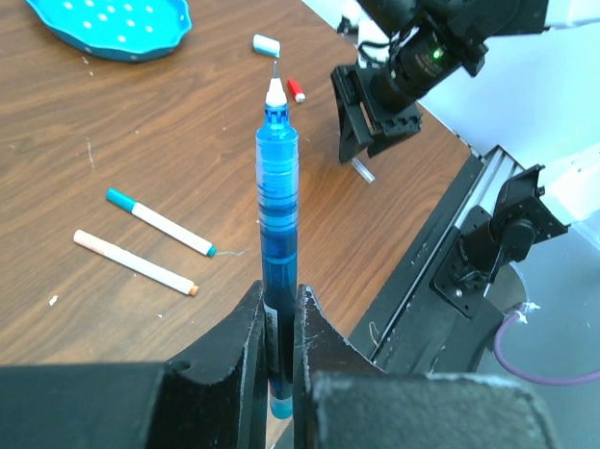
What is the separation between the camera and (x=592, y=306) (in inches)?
23.24

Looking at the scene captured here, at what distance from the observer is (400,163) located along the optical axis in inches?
23.24

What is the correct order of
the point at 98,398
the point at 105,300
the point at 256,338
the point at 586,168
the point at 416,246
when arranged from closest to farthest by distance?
1. the point at 98,398
2. the point at 256,338
3. the point at 105,300
4. the point at 586,168
5. the point at 416,246

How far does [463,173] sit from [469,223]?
0.401 ft

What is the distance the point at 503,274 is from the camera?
1.797ft

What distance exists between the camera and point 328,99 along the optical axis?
1.968 feet

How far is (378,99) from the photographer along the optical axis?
43.9cm

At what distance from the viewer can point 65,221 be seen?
1.165 feet

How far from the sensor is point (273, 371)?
120 millimetres

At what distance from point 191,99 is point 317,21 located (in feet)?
1.155

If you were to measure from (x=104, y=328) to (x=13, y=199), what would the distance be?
0.493 feet

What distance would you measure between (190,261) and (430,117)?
0.523 meters

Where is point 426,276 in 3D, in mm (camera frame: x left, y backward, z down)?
(-167, -493, 69)

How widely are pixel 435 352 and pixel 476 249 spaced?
0.504 feet

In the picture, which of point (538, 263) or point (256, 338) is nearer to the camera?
point (256, 338)

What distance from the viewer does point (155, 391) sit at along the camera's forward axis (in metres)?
0.035

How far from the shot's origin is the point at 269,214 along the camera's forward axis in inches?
3.66

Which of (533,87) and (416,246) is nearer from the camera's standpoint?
(416,246)

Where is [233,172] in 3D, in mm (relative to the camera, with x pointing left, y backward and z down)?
(81, -458, -63)

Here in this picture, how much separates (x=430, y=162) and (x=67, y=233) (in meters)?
0.527

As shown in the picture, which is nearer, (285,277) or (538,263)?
(285,277)

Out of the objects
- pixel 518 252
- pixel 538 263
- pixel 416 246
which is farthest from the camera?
pixel 538 263

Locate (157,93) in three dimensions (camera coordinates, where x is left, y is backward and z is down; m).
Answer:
(0.179, -0.474, -0.165)
